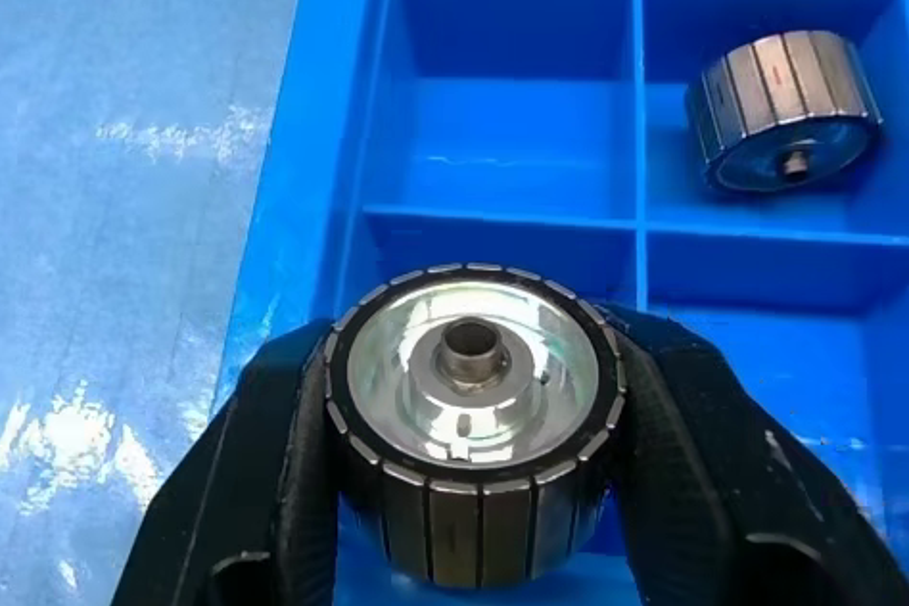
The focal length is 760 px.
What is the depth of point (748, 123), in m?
0.144
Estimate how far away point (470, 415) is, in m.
0.085
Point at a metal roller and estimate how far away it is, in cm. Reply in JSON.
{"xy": [474, 374], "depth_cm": 8.8}
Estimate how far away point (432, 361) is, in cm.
9.1
